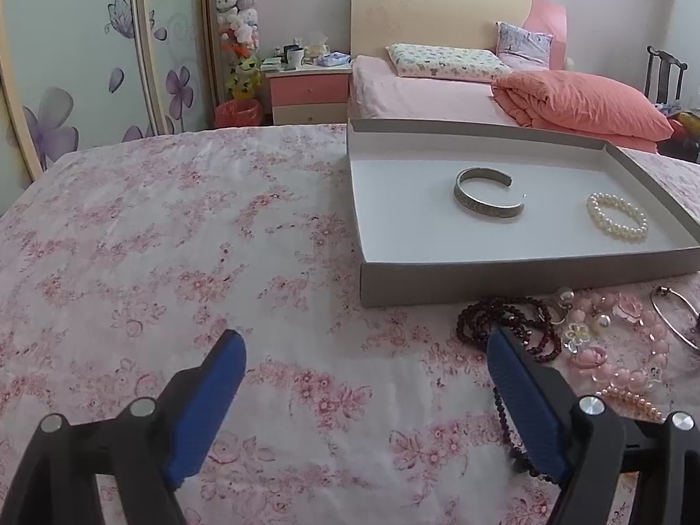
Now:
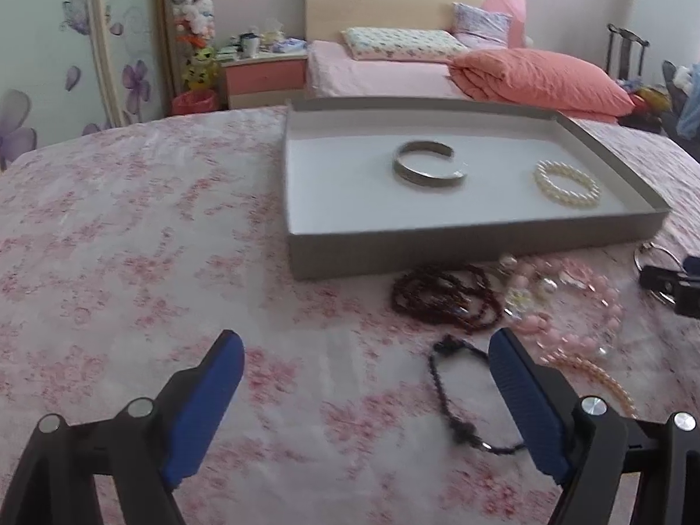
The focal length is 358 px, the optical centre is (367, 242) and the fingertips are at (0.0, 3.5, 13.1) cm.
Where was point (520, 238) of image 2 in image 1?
[576, 271]
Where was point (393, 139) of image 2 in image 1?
[453, 165]
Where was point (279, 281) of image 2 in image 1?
[346, 307]
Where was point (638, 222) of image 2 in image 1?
[684, 257]
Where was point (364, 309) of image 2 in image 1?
[432, 339]
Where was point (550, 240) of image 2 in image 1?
[604, 275]
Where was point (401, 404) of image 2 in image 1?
[466, 433]
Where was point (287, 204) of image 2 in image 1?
[357, 228]
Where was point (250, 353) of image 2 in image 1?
[316, 378]
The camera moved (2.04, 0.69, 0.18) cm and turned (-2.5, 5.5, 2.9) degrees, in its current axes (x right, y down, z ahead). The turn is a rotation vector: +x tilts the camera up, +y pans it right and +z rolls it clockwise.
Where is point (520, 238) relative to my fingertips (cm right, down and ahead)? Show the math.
Same point in image 1: (576, 271)
Lens distortion: too large to triangulate
Estimated depth ≈ 20.9 cm
Right of the camera ≈ 9.5 cm
Down from the camera ≈ -0.3 cm
Offset = (right, down, depth) − fingertips = (9.5, -0.3, 20.9) − (0.0, 3.5, 13.1) = (9.5, -3.8, 7.8) cm
Between the fingers? no
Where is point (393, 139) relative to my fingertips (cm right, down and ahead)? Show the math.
Same point in image 1: (453, 165)
Lens distortion: too large to triangulate
Estimated depth ≈ 33.4 cm
Right of the camera ≈ 2.5 cm
Down from the camera ≈ -9.8 cm
Offset = (right, down, depth) − fingertips = (2.5, -9.8, 33.4) − (0.0, 3.5, 13.1) = (2.5, -13.3, 20.3) cm
Between the fingers? no
